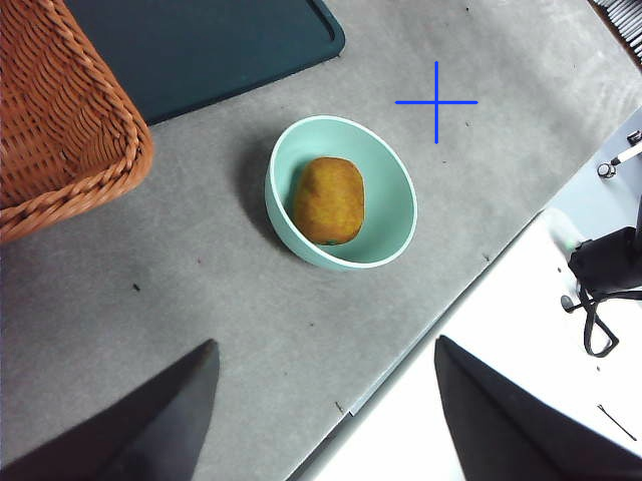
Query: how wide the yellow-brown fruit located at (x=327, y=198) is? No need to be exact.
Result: Looks like 2 inches.
